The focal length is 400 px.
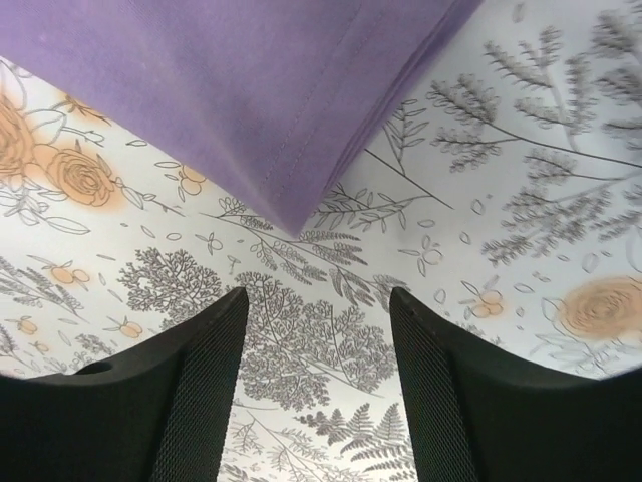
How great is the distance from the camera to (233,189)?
6.39 inches

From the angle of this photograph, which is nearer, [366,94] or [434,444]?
[434,444]

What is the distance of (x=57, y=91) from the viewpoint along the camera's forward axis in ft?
0.480

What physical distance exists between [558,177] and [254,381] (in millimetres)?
195

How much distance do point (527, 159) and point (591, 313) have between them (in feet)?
0.295

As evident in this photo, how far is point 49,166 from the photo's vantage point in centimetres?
16.6

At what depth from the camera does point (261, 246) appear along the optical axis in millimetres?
179

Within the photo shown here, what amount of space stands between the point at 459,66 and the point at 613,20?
0.142 feet

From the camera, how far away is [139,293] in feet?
0.679

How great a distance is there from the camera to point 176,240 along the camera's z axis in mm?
182

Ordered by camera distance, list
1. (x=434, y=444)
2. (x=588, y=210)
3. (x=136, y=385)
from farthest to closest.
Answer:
(x=588, y=210)
(x=434, y=444)
(x=136, y=385)

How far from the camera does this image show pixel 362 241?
0.171m

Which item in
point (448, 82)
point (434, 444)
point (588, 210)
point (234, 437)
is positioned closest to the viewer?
point (434, 444)

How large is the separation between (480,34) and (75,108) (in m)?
0.147

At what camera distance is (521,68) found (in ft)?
0.408

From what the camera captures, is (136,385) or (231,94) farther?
(231,94)

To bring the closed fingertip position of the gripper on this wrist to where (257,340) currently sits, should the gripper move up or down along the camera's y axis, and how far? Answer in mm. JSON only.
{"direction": "down", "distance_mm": 34}

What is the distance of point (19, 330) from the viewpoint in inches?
9.44

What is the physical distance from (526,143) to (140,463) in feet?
0.477

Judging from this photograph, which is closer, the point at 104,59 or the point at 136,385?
the point at 136,385

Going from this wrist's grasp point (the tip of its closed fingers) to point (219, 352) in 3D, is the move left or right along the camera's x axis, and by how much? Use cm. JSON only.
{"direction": "left", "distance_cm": 2.7}

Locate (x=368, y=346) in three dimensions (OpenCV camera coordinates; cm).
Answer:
(2.5, 5.4, 21.2)

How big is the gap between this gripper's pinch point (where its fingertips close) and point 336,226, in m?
0.034

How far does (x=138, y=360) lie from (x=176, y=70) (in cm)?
10.3

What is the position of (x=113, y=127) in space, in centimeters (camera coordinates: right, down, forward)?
(-8.1, -4.6, 15.2)

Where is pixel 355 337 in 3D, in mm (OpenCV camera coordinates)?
(18, 49, 208)

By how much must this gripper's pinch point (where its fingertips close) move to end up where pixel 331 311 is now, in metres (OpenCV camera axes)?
(0.006, 0.014, 0.050)
